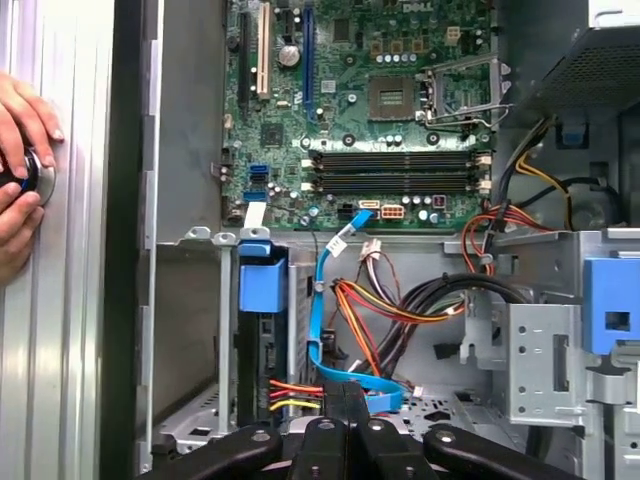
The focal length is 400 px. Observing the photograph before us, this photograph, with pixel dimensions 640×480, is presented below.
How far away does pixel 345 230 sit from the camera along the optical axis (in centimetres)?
31.3

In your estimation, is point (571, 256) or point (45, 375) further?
point (45, 375)

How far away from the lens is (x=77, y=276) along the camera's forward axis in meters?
0.416

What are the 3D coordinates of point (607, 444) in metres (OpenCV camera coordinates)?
(0.145, 0.100, 0.197)

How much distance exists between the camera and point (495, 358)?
30.2 centimetres

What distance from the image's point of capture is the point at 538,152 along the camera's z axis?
351 millimetres

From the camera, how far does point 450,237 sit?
0.360 m

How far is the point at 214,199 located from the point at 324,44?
18.0 centimetres

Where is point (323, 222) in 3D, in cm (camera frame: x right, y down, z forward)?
(0.3, -2.1, 36.7)

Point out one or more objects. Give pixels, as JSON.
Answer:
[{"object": "blue data cable", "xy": [316, 328]}]

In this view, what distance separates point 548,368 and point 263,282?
0.515 feet

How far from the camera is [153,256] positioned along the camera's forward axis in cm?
22.5

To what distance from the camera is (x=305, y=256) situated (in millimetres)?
284

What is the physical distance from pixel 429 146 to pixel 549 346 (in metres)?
0.212

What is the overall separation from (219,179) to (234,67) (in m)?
0.111

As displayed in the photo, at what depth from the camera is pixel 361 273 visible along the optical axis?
369 millimetres

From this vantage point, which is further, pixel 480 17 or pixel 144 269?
pixel 480 17

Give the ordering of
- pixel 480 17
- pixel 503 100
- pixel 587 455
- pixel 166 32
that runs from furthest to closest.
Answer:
pixel 480 17
pixel 503 100
pixel 166 32
pixel 587 455
